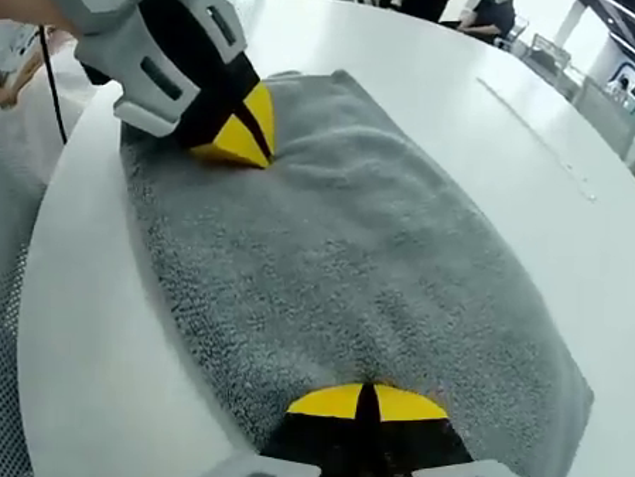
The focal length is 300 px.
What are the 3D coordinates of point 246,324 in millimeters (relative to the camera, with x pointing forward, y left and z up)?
(120, 30, -36)

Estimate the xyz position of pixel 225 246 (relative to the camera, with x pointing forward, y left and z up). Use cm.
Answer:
(13.9, 4.4, -0.4)

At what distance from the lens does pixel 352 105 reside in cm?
23.1

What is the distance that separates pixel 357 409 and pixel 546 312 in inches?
5.60

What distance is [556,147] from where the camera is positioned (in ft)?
1.14

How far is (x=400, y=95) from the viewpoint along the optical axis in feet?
0.95

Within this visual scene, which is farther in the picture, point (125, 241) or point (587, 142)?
point (587, 142)

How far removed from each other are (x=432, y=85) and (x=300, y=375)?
0.38m

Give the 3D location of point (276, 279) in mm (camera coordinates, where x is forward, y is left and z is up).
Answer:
(133, 19, -18)

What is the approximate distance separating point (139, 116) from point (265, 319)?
0.11 metres

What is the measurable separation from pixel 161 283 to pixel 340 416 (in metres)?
0.10

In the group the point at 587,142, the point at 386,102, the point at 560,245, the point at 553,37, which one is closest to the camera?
the point at 560,245

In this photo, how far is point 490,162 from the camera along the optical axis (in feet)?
0.82

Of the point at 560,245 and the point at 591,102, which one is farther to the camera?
the point at 591,102

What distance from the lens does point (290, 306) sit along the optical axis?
12.7 cm

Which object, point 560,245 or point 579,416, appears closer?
point 579,416

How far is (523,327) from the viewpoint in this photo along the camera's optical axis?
0.13 meters

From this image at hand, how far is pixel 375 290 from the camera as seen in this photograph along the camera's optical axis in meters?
0.14

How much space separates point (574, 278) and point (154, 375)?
0.30m

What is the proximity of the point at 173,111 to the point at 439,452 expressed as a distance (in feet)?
0.53

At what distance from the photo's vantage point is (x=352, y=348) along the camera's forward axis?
0.391 feet

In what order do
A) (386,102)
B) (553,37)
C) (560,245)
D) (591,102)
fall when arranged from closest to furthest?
1. (560,245)
2. (386,102)
3. (591,102)
4. (553,37)

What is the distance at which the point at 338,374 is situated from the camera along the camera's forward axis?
11.3 cm
